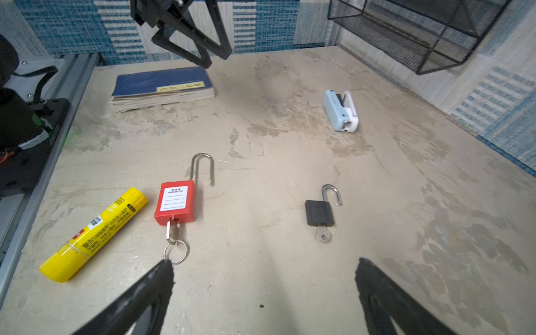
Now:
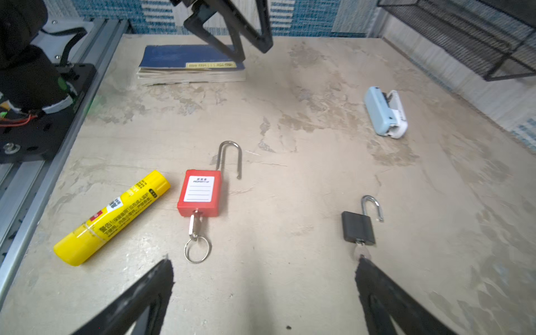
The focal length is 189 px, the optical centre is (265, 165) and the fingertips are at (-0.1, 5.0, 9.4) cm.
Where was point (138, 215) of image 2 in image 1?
[119, 229]
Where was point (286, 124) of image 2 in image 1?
[254, 131]
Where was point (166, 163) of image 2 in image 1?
[143, 181]
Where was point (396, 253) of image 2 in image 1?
[353, 230]
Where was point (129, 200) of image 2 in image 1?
[109, 216]
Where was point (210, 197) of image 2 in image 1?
[185, 204]
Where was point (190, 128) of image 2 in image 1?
[164, 146]
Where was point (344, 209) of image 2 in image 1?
[307, 199]
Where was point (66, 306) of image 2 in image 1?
[55, 320]
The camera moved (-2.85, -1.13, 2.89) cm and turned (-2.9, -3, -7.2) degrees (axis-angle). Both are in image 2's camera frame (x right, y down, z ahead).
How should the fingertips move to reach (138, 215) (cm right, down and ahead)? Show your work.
In image 1: (119, 229)
Lens distortion: small
Corrected for the turn = (119, 229) rotated by (2.9, 3, 7.2) degrees = (130, 199)
Disparity in y = 199 - 215 = -16 px
Pixels from centre = 199 - 165 = 34 px
Depth = (focal length * move down - pixels from centre * move ahead) / disparity = (189 * (-1.13) - 34 * 2.89) / (-16) = (-213.57 - 98.26) / (-16) = -311.83 / (-16) = 19.5 cm
Right of the camera ~ -13.1 cm
Down from the camera ~ 4.8 cm
Offset = (right, down, depth) - fingertips = (-13.1, 4.8, 19.5) - (-0.1, 5.0, 9.4) = (-13.0, -0.2, 10.1) cm
Between the fingers? no
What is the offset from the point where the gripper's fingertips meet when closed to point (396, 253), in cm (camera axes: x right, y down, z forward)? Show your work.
In image 1: (353, 230)
Lens distortion: small
Corrected for the turn = (353, 230) rotated by (2.9, 3, 7.2) degrees = (355, 232)
Disparity in x = 355 - 396 = -41 px
Pixels from centre = 355 - 265 = 90 px
Depth = (focal length * move right - pixels from centre * move ahead) / disparity = (189 * (-2.85) - 90 * 2.89) / (-41) = (-538.65 - 260.1) / (-41) = -798.75 / (-41) = 19.5 cm
Right of the camera ~ 13.6 cm
Down from the camera ~ 8.6 cm
Offset = (right, down, depth) - fingertips = (13.6, 8.6, 19.5) - (-0.1, 5.0, 9.4) = (13.7, 3.6, 10.1) cm
Between the fingers? no
